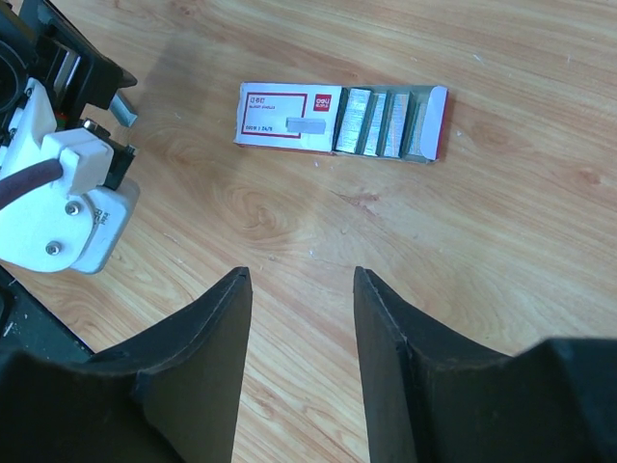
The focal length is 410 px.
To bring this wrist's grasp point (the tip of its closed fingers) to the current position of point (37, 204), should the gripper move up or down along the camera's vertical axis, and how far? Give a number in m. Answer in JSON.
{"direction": "up", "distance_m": 0.028}

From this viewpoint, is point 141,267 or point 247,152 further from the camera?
point 141,267

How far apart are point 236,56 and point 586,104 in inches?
8.10

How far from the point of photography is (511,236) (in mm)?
209

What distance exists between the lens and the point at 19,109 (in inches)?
7.10

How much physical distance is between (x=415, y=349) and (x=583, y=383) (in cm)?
4.4

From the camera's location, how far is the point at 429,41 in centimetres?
22.6

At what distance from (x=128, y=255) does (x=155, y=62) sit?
14.7 cm

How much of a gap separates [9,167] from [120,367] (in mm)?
156

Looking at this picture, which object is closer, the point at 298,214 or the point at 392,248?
the point at 392,248

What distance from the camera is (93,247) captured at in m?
0.169

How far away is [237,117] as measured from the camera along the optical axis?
0.857 feet

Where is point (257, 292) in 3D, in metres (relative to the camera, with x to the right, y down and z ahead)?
(-0.033, 0.039, 0.267)

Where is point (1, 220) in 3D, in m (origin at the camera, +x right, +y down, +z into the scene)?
(-0.117, -0.004, 0.154)

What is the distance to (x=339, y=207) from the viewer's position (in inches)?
9.67

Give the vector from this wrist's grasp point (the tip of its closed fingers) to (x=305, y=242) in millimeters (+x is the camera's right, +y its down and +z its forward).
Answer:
(6, -10, 105)

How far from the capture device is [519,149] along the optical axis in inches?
8.18

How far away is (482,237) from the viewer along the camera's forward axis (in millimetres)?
214

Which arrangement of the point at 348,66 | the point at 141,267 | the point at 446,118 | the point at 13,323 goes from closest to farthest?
the point at 446,118
the point at 348,66
the point at 141,267
the point at 13,323

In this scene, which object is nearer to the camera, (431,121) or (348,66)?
(431,121)

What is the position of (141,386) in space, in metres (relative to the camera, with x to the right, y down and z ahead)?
(-0.021, 0.019, 0.051)

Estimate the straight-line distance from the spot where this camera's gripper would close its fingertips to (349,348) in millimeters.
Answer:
110

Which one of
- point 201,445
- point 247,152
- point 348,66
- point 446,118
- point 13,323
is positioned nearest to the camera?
point 201,445

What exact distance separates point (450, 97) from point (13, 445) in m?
0.231

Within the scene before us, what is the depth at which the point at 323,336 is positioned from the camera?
24.8cm

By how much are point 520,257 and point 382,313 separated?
14.0 centimetres

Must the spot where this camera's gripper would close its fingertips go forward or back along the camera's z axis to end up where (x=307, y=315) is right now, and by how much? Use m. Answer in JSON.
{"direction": "forward", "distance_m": 0.103}
